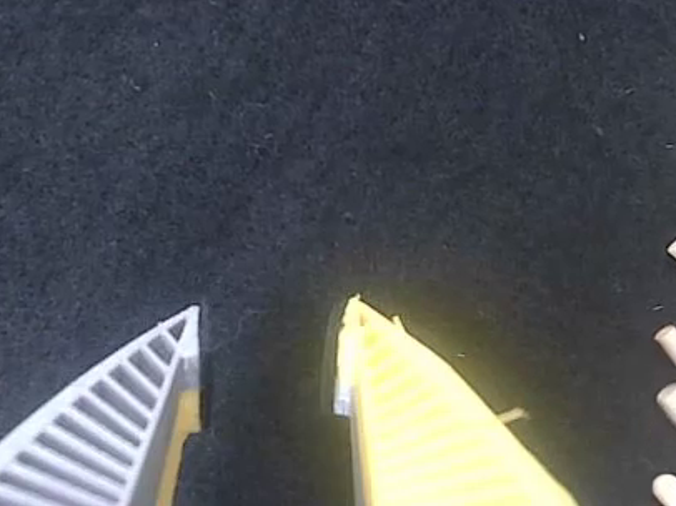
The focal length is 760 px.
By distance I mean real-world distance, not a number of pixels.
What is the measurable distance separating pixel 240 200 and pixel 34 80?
51 millimetres

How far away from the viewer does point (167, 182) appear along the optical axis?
0.16 m

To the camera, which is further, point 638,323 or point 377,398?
point 638,323

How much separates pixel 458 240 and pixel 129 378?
83mm

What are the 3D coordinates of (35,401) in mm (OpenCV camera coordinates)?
(-60, 29, 148)

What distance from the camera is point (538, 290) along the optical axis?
167mm

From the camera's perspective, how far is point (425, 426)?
103 millimetres

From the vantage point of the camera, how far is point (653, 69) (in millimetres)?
178

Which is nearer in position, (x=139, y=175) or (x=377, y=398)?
(x=377, y=398)

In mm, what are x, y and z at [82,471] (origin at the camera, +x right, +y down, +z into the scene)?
(-30, 26, 88)

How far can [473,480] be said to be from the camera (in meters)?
0.09

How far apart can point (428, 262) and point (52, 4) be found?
3.87 inches

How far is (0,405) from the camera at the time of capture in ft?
0.48

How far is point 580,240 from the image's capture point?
170 mm

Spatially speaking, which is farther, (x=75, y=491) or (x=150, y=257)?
(x=150, y=257)

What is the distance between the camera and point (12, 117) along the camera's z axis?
0.15 metres

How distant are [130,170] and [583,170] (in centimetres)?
9.9

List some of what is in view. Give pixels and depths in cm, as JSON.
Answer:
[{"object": "black table", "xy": [272, 35], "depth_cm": 16.5}]
